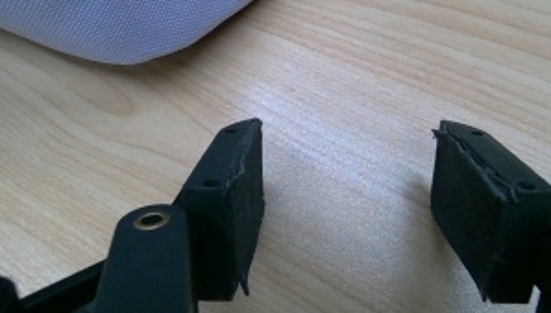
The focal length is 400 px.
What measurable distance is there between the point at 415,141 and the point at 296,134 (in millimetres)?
35

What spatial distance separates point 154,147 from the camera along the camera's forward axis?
0.401 ft

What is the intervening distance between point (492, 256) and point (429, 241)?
1.37 inches

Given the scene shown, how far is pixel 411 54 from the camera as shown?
0.129m

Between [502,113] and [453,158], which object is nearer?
[453,158]

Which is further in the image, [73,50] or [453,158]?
[73,50]

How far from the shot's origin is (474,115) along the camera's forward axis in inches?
4.58

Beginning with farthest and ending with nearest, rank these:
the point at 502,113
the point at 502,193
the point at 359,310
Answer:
the point at 502,113 → the point at 359,310 → the point at 502,193

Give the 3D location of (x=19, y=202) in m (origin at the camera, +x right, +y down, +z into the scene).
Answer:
(-0.070, 0.013, 0.118)

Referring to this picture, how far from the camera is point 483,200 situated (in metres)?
0.069

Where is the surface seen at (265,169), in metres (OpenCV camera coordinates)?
(-0.003, 0.004, 0.115)

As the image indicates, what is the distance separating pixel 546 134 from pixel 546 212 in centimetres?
6.3

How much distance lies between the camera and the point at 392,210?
10.6cm

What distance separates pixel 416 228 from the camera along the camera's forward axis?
0.103m

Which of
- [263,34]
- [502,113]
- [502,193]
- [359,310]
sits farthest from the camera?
[263,34]

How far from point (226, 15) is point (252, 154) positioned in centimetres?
5.9

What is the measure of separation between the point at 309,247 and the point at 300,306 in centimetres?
1.4

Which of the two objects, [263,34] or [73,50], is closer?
[73,50]

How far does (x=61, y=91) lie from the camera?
135 millimetres

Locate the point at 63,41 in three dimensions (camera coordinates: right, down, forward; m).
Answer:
(-0.056, -0.031, 0.112)

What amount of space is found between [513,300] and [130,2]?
108mm

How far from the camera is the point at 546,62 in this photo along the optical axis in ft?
0.402

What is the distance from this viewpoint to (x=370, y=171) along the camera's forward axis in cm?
11.2
